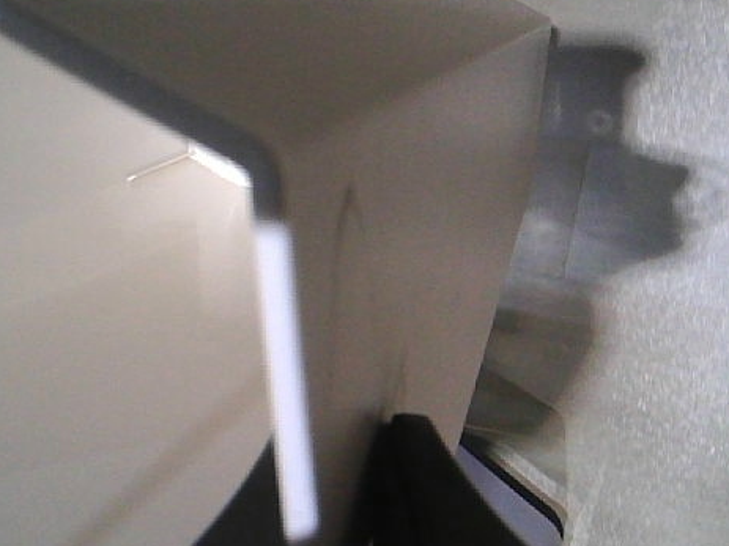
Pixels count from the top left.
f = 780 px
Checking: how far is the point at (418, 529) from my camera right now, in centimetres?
8.7cm
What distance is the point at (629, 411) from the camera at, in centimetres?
70.3cm
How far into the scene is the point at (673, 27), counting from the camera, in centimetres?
62.7cm
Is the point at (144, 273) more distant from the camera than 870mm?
no
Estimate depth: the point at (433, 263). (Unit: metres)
0.165m
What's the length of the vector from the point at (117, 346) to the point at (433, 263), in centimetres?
23.7cm
